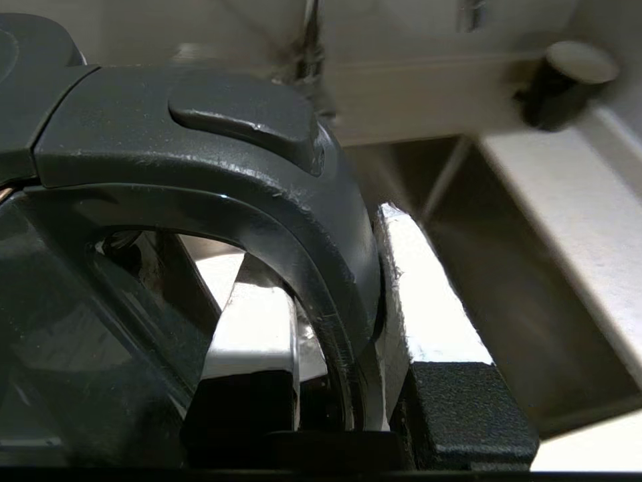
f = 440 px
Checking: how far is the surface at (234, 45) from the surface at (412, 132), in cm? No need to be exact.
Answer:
27 centimetres.
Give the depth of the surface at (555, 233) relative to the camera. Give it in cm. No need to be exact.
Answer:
54 centimetres.
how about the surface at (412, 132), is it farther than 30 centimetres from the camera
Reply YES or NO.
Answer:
YES.
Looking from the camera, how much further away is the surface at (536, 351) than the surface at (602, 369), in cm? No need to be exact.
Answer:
8 centimetres.
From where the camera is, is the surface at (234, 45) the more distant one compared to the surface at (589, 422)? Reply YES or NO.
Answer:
YES.
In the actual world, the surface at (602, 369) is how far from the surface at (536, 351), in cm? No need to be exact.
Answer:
9 centimetres.
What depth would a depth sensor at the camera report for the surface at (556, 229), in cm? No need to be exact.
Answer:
55 centimetres.
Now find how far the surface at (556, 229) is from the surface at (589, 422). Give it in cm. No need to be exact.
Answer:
22 centimetres.
